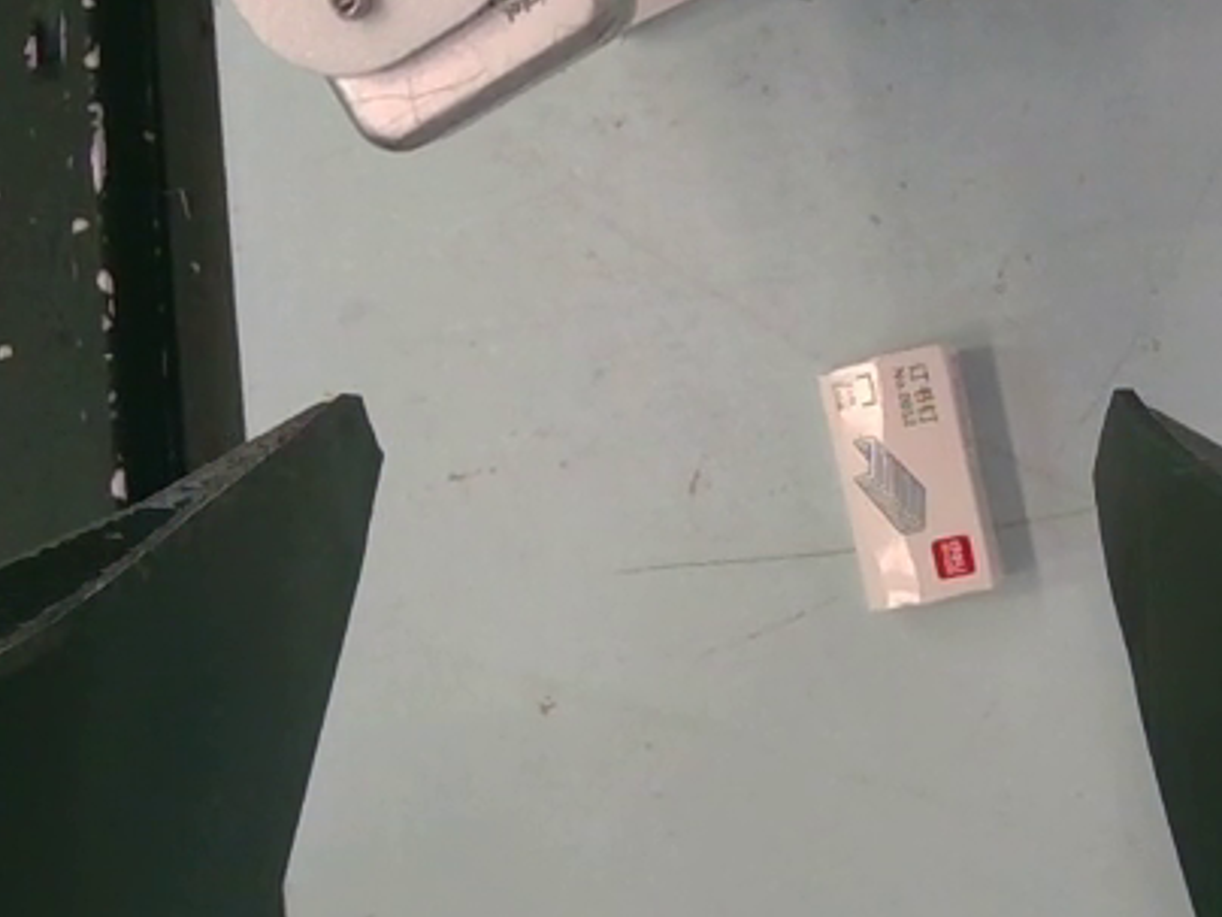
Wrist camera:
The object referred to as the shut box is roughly 5 cm long.
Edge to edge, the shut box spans 3 cm.
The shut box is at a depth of 28 cm.
